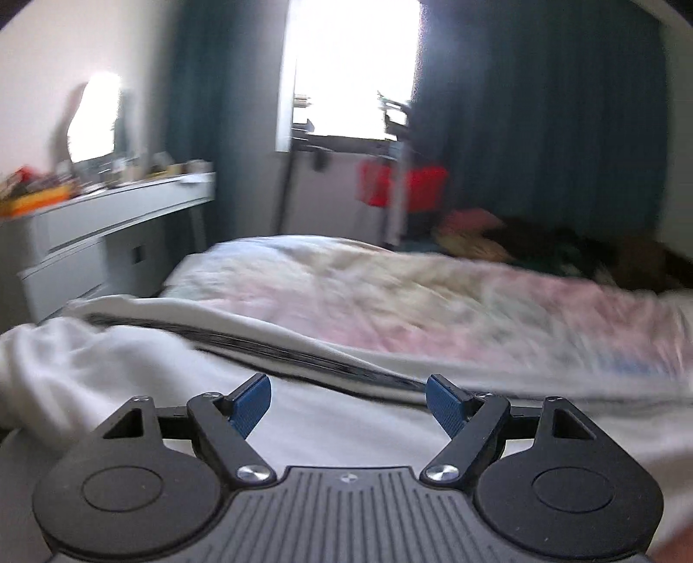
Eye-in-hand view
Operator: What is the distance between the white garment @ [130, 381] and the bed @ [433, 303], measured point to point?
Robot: About 0.43m.
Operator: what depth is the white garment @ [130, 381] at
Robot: About 0.20m.
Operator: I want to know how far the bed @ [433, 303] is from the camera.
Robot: About 0.50m.
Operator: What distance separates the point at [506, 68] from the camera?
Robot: About 1.25m.
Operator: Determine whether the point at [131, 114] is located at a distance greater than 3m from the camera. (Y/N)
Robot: N.
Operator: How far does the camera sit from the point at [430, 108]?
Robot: About 1.41m.
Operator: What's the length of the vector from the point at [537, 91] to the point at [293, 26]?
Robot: About 1.43m.
